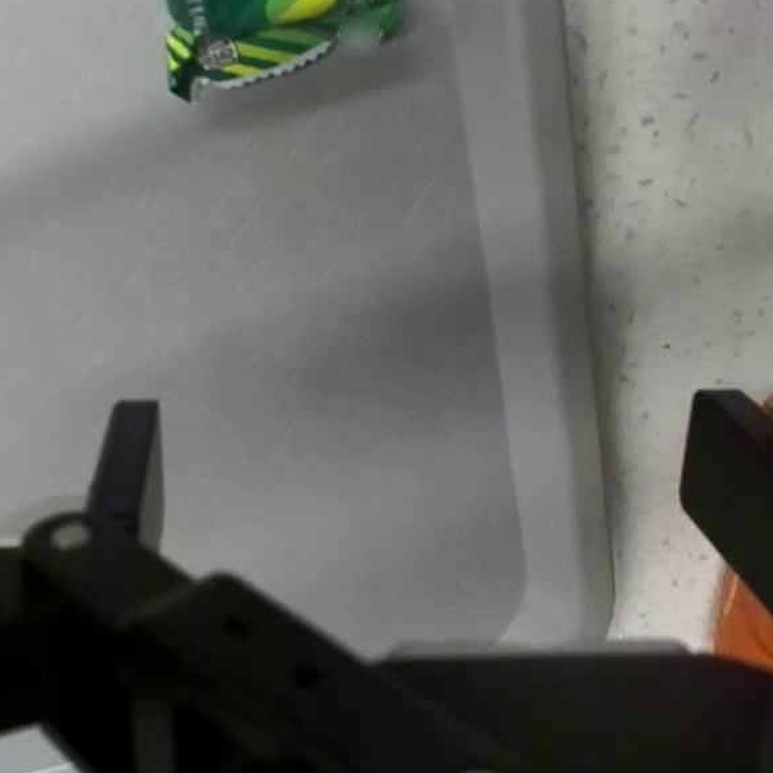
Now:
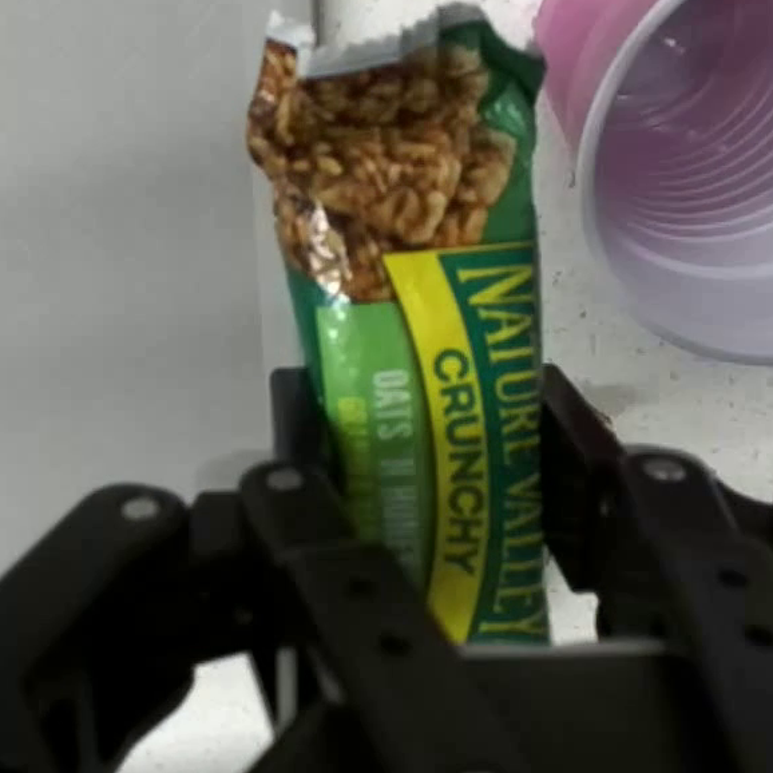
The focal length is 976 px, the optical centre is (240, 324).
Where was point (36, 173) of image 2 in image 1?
[188, 191]
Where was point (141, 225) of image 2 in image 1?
[331, 234]
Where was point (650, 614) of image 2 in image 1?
on the gripper
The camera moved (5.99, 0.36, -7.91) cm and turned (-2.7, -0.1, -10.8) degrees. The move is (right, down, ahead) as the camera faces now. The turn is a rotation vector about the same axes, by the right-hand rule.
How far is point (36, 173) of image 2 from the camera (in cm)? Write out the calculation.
In image 1: (188, 191)
Lens distortion: small
Corrected for the turn = (188, 191) rotated by (2.7, 0.1, 10.8) degrees = (220, 137)
Disparity in x = 220 - 36 = 184 px
Pixels from centre = 220 - 240 = -20 px
Depth = (focal length × move right - pixels from centre × move ahead) / disparity = (976 × 5.99 - (-20) × (-7.91)) / 184 = (5846.24 - 158.2) / 184 = 5688.04 / 184 = 30.9 cm
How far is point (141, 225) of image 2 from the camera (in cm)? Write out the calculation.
In image 1: (331, 234)
Lens distortion: small
Corrected for the turn = (331, 234) rotated by (2.7, 0.1, 10.8) degrees = (353, 207)
Disparity in x = 353 - 141 = 212 px
Pixels from centre = 353 - 240 = 113 px
Depth = (focal length × move right - pixels from centre × move ahead) / disparity = (976 × 5.99 - 113 × (-7.91)) / 212 = (5846.24 - (-893.83)) / 212 = 6740.07 / 212 = 31.8 cm
